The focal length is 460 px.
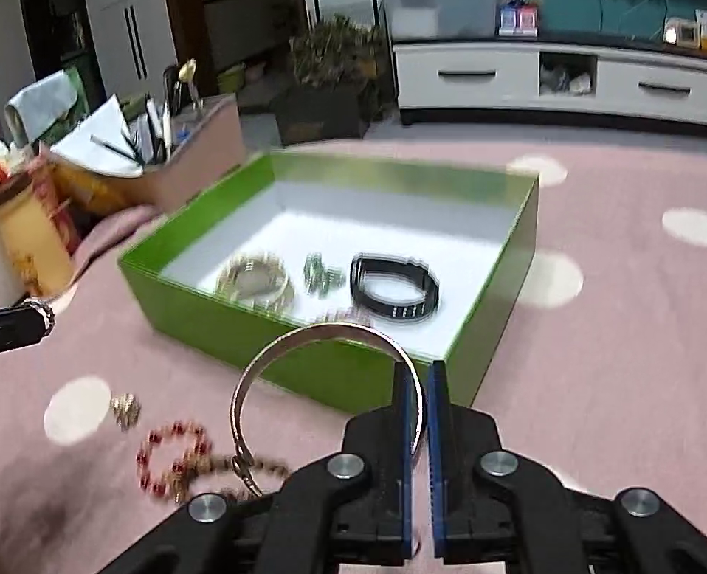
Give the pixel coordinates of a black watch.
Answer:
(395, 290)

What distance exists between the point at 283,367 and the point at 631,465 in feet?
0.694

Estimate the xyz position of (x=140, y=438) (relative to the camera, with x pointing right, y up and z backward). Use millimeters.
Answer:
(-151, -106, -281)

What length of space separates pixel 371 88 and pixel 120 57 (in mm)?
1922

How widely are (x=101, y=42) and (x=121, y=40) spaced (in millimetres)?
220

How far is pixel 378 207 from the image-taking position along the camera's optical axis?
0.425 metres

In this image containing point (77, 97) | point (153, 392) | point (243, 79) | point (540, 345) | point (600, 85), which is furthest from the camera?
point (243, 79)

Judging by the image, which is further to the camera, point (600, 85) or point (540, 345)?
point (600, 85)

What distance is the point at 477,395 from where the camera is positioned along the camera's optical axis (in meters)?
0.267

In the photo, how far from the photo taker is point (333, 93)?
5.723 ft

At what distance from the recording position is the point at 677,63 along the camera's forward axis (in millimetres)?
1290

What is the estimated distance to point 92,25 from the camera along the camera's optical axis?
239.9cm

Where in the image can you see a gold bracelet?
(255, 279)

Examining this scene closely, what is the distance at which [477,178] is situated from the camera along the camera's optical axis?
0.351 meters

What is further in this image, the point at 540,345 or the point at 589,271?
the point at 589,271

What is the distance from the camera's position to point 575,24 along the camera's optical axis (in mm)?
1624

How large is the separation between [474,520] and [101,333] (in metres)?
0.406

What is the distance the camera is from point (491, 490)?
73 millimetres

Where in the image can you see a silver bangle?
(281, 353)

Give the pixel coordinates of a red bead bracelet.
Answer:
(167, 448)

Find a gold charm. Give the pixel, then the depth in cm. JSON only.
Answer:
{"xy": [124, 409], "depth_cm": 29.0}

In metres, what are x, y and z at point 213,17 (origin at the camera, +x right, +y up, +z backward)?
(-1.060, 1.860, -2.701)
